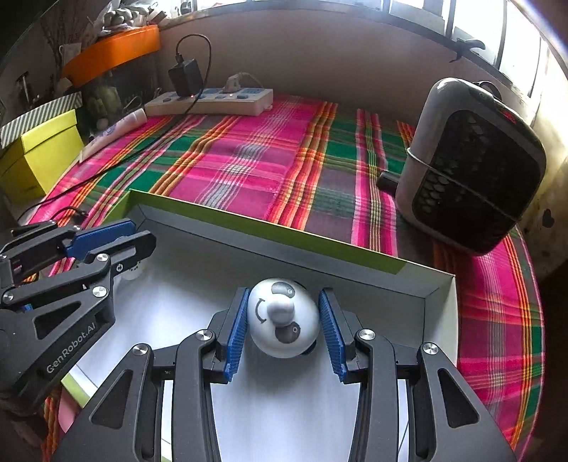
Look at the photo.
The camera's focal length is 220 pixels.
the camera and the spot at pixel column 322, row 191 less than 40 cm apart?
Yes.
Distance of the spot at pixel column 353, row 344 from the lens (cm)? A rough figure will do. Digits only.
7
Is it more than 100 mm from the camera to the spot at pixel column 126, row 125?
Yes.
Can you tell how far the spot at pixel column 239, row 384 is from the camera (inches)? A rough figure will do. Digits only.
4
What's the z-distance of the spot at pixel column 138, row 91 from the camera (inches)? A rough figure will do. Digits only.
14
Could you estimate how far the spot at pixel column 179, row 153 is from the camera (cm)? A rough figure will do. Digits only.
23
